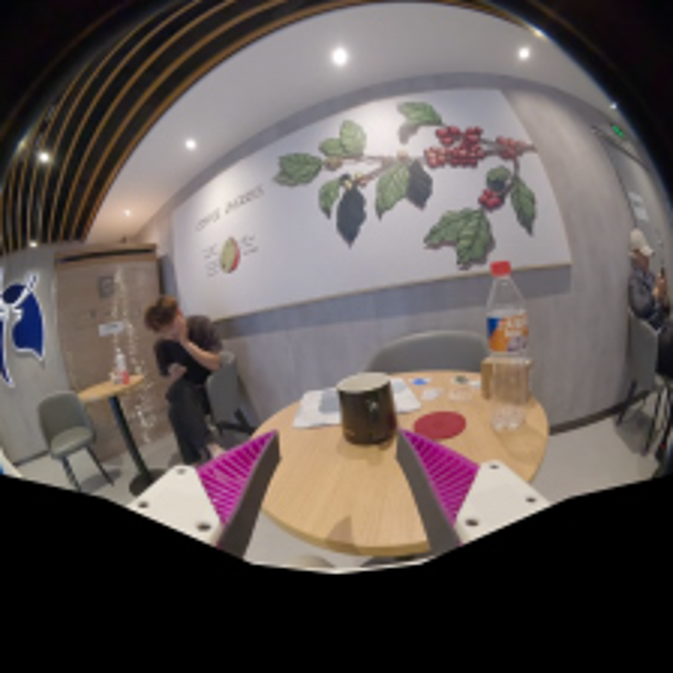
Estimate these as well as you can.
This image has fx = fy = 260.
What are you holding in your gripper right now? I'm not holding anything; my gripper is open and empty.
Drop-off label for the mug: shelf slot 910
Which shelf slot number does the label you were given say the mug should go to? The label says the mug should go to shelf slot 910.
How much distance separates the camera from the round wooden table at <338, 497> (inches)? No need to be exact. Just the number. 12
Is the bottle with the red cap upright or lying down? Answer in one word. Upright
The dark cup at <365, 410> and the person at <187, 374>: which of them is farther from the lens? person
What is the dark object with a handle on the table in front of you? It is a dark mug.
